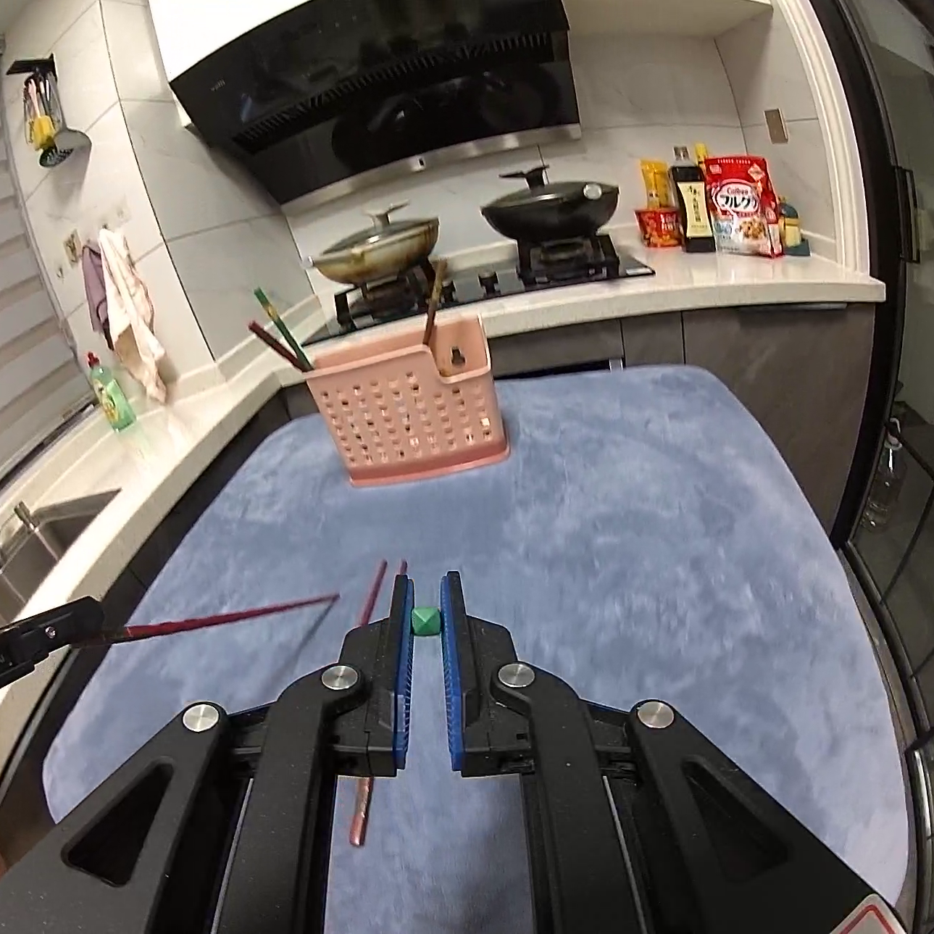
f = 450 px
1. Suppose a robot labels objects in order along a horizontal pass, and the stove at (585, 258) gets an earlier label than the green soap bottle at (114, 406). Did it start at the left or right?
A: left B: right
B
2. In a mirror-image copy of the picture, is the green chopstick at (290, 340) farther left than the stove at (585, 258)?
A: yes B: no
B
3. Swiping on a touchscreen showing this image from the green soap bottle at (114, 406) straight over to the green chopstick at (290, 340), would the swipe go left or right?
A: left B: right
B
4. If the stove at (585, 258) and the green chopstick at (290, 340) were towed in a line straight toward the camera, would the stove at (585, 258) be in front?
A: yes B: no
B
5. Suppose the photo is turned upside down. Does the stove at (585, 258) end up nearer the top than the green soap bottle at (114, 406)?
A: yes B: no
B
